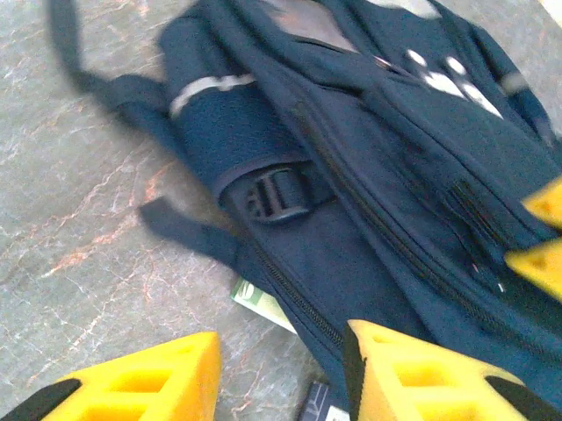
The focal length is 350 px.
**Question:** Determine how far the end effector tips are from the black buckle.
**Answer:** Approximately 11.8 cm.

